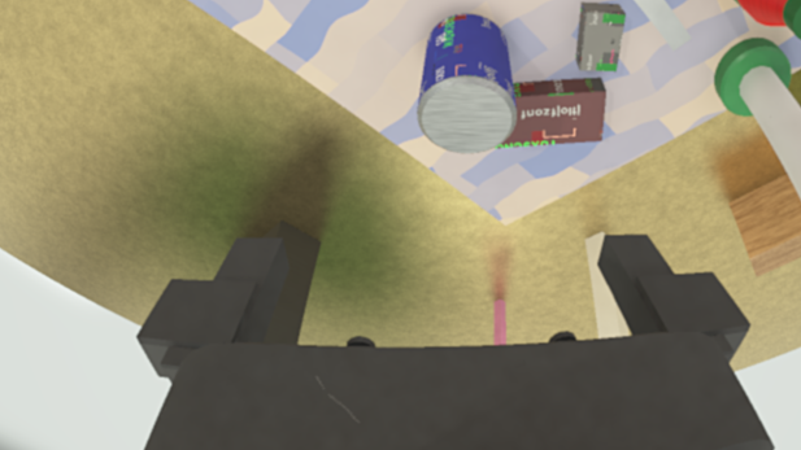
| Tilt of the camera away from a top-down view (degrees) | 53° |
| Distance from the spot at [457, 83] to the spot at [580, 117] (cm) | 17.2 centimetres |
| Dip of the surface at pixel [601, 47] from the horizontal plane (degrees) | 0° |
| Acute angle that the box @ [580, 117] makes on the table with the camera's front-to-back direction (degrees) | 71° |
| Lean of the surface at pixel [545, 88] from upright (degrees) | 2° |
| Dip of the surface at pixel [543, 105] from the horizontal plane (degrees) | 0° |
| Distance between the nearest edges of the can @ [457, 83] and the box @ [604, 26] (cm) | 6.5 centimetres |
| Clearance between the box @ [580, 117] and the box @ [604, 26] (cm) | 2.0 centimetres |
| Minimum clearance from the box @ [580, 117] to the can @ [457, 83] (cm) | 1.0 centimetres |
